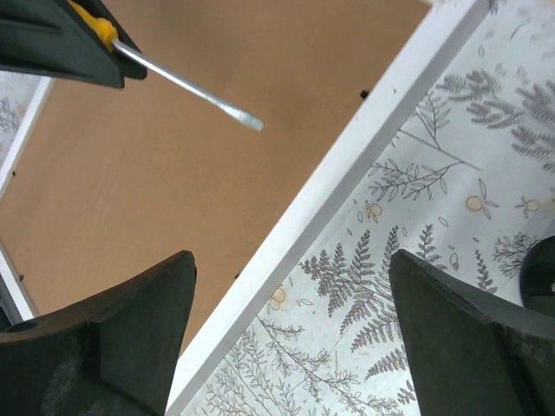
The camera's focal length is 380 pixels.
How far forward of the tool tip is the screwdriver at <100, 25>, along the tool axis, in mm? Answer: 119 millimetres
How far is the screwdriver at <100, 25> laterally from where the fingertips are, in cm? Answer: Left by 10.1 centimetres
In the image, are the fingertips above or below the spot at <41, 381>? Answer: Above
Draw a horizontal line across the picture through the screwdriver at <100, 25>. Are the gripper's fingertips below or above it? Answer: Below
